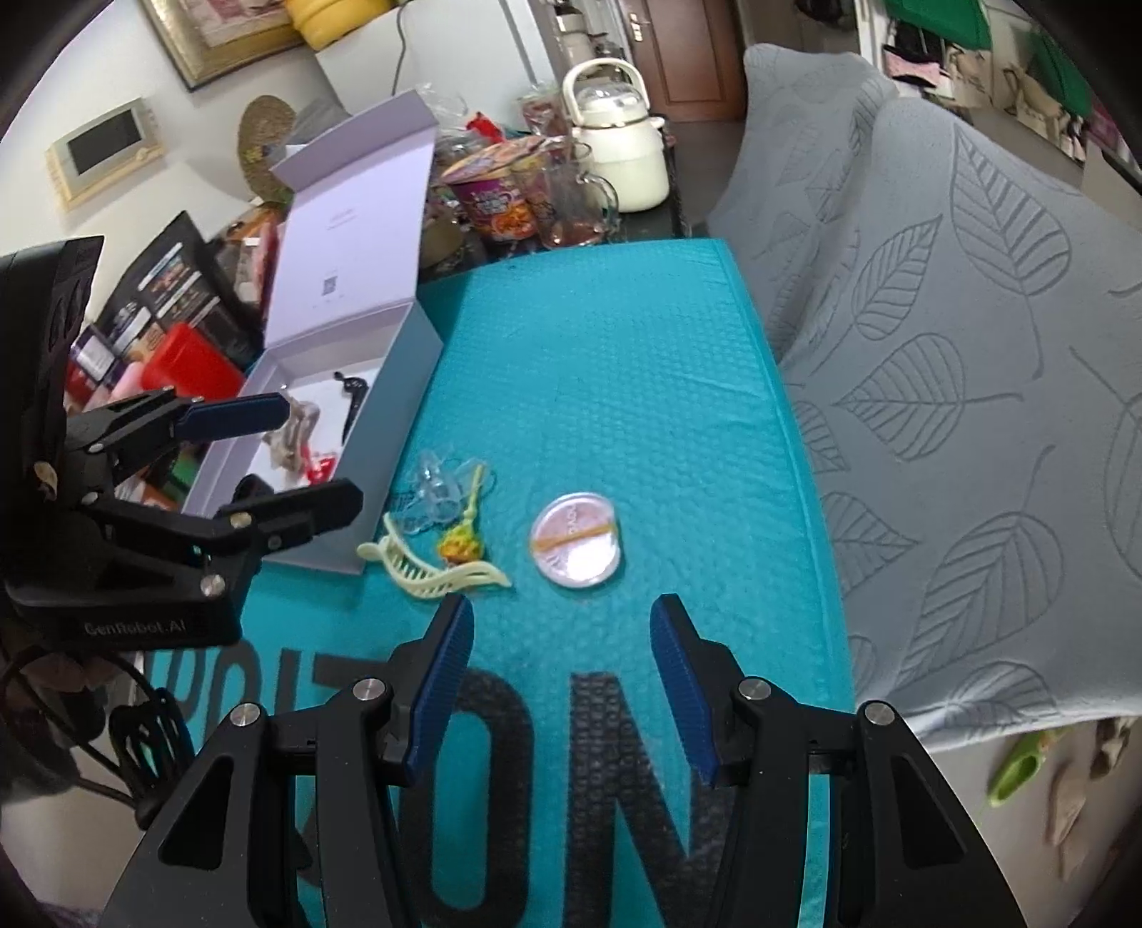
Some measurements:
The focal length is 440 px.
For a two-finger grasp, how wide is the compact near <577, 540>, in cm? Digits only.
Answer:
5.0
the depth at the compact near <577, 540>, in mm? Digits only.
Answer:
242
